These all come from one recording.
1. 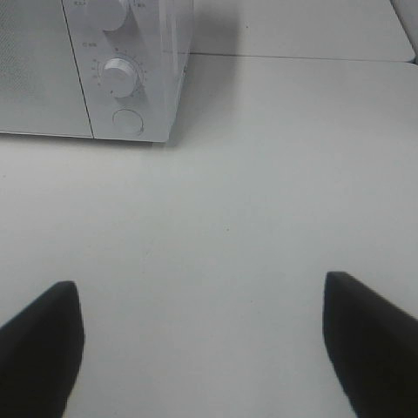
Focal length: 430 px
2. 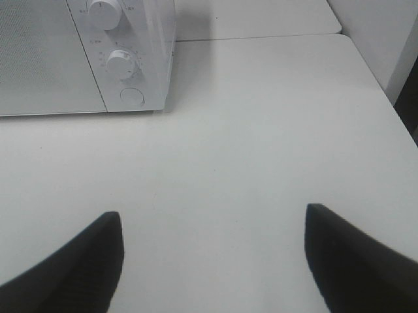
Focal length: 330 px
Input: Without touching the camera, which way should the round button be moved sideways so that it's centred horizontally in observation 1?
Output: Right.
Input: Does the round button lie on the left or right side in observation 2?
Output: Left.
